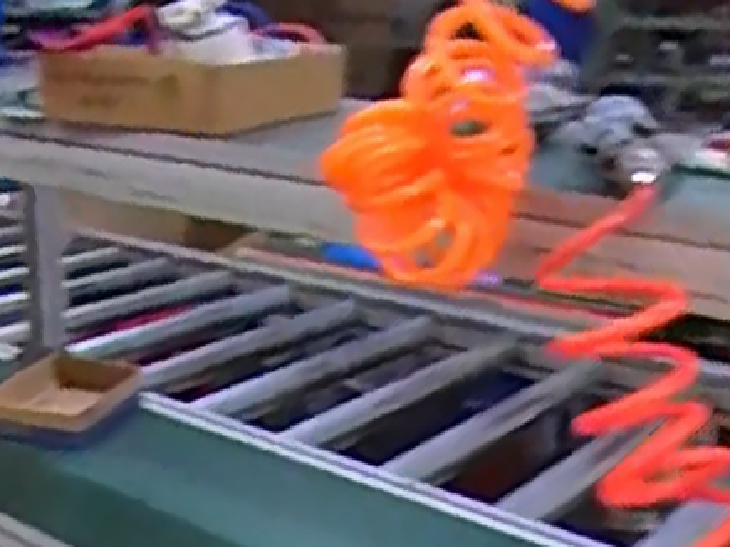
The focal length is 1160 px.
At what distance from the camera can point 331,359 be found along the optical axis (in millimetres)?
1763

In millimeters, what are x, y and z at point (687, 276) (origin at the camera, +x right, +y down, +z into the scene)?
(178, 2, 664)

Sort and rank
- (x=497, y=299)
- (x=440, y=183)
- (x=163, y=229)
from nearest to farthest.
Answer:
(x=440, y=183) → (x=497, y=299) → (x=163, y=229)

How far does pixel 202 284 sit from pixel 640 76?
49.93 inches

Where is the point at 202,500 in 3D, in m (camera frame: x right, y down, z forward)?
(-0.173, 0.242, 1.221)

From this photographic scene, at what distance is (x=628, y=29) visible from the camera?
2.73 m

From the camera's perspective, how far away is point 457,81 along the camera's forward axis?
653 millimetres

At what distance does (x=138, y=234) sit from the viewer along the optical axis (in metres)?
2.34

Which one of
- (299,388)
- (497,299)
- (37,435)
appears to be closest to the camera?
(37,435)

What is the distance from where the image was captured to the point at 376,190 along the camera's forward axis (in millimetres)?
659

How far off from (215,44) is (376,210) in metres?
0.34

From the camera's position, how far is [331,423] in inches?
59.66

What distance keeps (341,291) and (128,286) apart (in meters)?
0.40

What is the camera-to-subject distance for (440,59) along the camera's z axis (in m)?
0.64

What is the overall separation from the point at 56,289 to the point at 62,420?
1.797 ft

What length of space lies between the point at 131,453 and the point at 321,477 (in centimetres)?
24.3

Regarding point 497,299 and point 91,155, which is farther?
point 497,299

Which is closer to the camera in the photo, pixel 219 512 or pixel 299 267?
pixel 219 512

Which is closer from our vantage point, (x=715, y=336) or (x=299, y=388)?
(x=299, y=388)

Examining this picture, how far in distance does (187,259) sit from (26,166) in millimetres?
1296

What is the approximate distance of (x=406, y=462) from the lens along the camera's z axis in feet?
4.53

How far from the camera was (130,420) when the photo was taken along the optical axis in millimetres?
1399

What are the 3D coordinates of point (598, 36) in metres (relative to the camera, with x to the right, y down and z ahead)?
(0.519, -0.531, 2.682)
